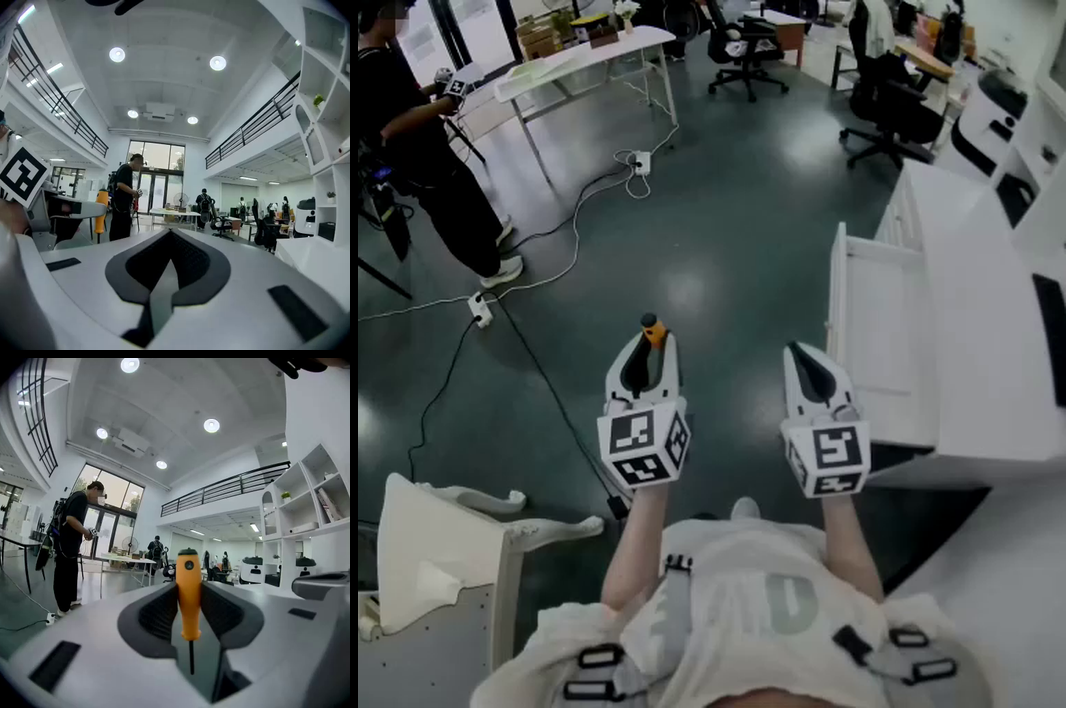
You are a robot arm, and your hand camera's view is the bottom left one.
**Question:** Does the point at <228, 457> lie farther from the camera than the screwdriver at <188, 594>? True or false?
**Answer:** True

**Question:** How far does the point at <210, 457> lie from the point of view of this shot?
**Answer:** About 387.3 centimeters.

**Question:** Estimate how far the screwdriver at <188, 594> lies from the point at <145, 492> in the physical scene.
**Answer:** roughly 600.6 centimeters

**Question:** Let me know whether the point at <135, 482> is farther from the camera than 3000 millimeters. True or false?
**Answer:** True

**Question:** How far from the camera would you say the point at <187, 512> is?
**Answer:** About 416.2 centimeters from the camera.

